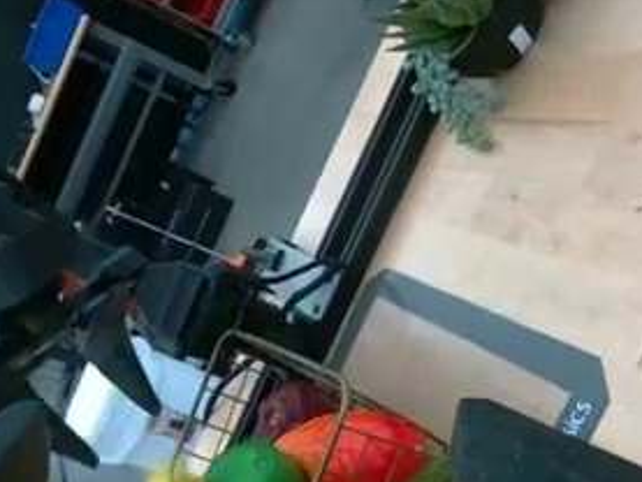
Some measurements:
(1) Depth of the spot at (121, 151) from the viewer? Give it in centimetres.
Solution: 411.7 cm
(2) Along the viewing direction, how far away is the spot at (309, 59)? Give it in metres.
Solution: 3.504 m
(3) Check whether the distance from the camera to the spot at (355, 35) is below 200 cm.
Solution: no
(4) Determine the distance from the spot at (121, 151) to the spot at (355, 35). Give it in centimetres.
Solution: 160.7 cm
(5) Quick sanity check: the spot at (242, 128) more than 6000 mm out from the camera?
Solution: no
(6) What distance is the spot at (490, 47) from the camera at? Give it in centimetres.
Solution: 61.8 cm
